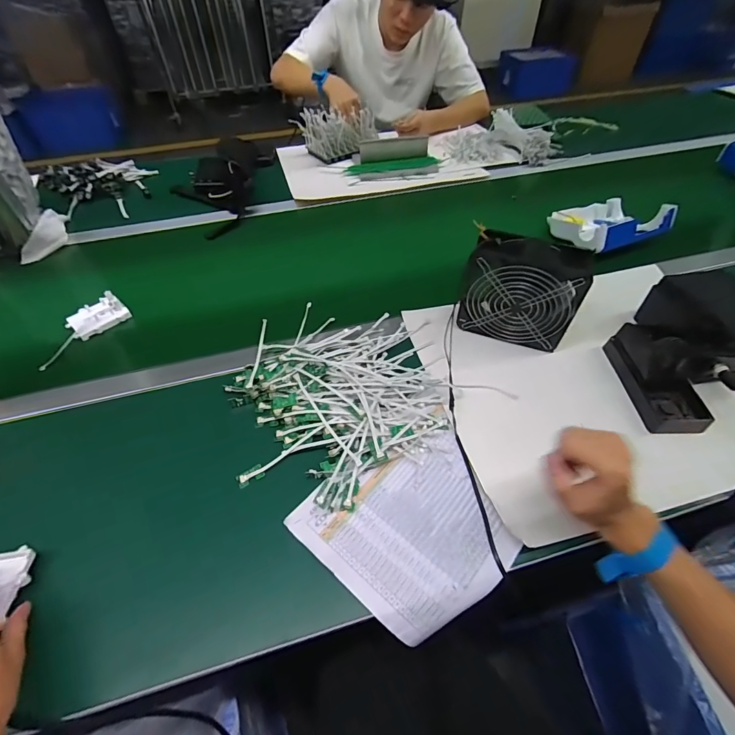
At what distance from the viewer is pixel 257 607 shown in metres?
0.470

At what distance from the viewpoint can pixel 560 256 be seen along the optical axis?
0.516m

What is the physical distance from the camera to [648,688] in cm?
50.0

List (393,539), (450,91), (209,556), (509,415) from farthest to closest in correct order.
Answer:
(450,91) > (509,415) > (209,556) > (393,539)

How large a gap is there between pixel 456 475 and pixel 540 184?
81.5cm

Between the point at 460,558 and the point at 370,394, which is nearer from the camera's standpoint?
the point at 460,558

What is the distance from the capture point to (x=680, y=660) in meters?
0.464

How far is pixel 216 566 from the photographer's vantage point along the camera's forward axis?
1.568ft

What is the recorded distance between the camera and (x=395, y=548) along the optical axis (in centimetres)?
41.3

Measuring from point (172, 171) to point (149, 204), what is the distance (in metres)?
0.141

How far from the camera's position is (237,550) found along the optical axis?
0.493m

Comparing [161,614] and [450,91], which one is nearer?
[161,614]

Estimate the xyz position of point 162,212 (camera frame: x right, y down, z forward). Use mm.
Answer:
(-446, -336, 855)

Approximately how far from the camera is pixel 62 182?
0.877 m

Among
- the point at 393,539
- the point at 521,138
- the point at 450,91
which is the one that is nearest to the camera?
the point at 393,539

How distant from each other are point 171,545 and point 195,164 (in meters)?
0.842

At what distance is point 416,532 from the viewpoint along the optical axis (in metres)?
0.423

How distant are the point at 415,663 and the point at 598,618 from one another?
1.293ft

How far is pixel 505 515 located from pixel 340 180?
80.3 centimetres

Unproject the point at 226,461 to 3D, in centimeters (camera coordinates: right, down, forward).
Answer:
(-18.9, 12.8, 52.6)

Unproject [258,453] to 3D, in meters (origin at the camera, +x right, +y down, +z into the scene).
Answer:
(-0.148, 0.118, 0.534)

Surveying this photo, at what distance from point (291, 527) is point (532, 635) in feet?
2.030

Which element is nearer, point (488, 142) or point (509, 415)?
point (509, 415)
